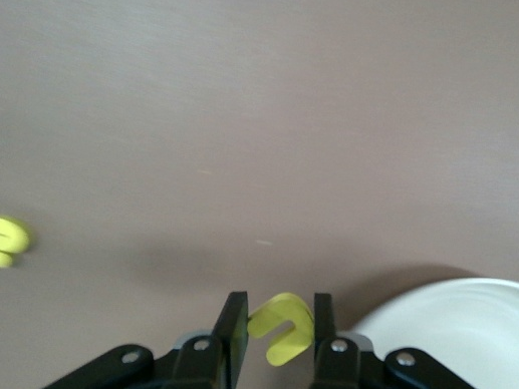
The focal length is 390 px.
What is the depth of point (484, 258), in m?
0.25
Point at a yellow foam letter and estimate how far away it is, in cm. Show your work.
Location: (1, 241)
Edge pixels: (8, 217), (8, 267)
Apparent size = 267 − 217 = 50 px
True size ≈ 2.8 cm
Distance = focal length × true size ÷ apparent size = 390 × 2.8 ÷ 50 = 21.8 cm
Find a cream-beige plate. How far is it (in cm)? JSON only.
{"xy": [506, 345], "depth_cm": 24.8}
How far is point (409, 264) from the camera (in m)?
0.24
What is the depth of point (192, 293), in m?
0.23
